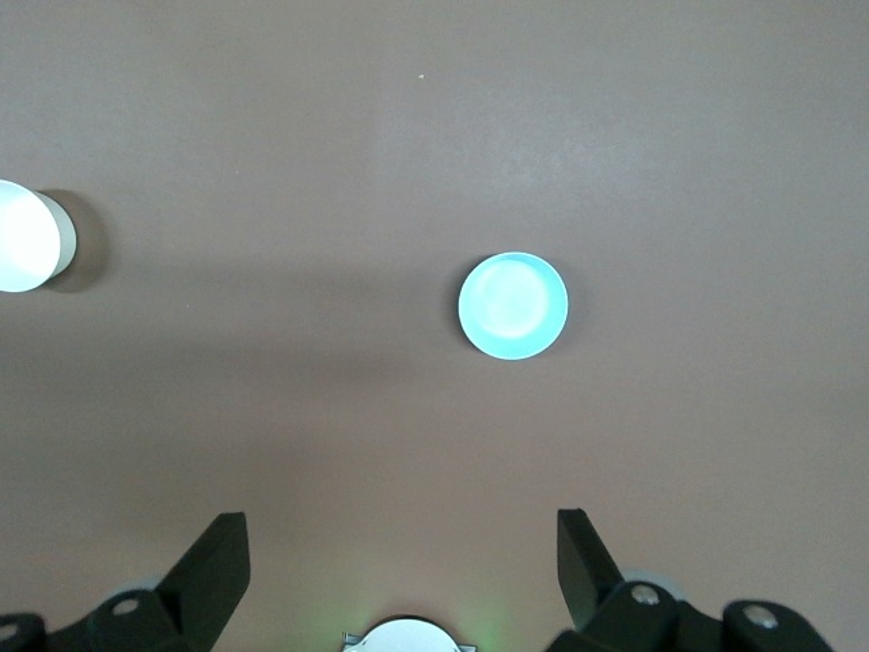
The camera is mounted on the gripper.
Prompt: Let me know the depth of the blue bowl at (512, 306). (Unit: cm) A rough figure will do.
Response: 61 cm

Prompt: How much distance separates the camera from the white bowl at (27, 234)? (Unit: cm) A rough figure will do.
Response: 56 cm

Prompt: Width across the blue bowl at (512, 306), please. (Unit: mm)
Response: 123 mm

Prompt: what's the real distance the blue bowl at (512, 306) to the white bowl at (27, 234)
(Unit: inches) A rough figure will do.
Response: 21 in

